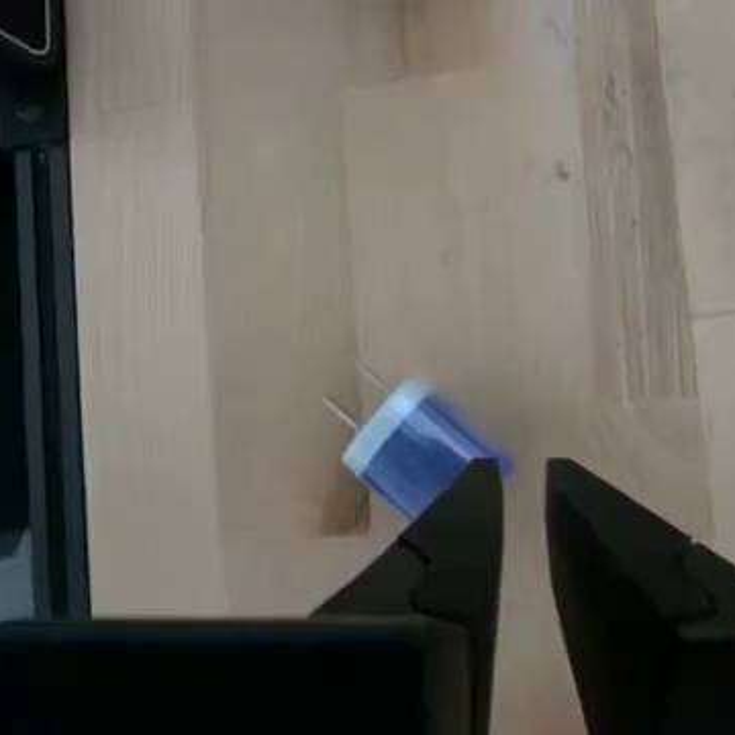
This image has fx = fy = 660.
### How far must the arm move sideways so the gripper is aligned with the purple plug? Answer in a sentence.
To line the gripper up with the purple plug, it needs to move 0.022 metres to the left.

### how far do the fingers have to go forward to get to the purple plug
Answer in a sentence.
The remaining forward travel before the fingers are even with the purple plug is 0.049 metres.

